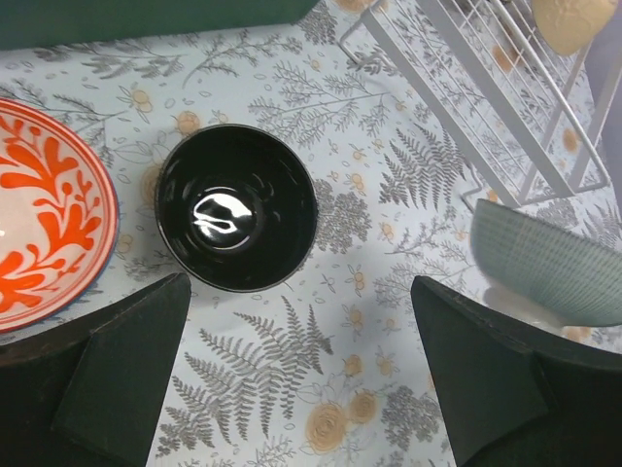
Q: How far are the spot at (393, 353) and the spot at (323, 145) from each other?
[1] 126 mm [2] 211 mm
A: [2] 211 mm
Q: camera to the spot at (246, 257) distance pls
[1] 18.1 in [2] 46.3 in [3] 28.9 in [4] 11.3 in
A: [4] 11.3 in
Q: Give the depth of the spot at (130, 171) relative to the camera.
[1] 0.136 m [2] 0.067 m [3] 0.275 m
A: [3] 0.275 m
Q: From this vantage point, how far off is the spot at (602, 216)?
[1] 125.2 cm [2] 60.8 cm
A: [2] 60.8 cm
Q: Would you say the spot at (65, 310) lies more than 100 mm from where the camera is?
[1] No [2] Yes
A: [2] Yes
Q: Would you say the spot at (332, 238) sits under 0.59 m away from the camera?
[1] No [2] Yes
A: [2] Yes
